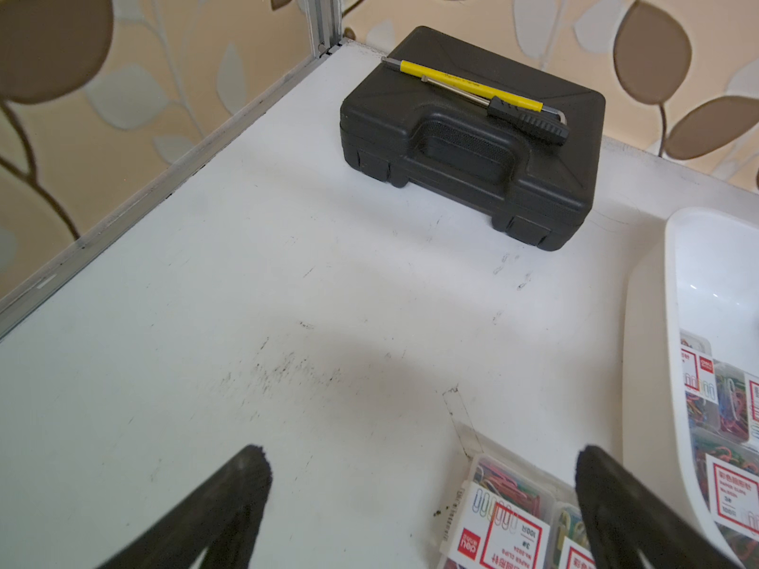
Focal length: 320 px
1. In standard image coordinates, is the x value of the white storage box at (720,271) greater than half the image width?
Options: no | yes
yes
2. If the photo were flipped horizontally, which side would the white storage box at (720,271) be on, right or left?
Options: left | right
left
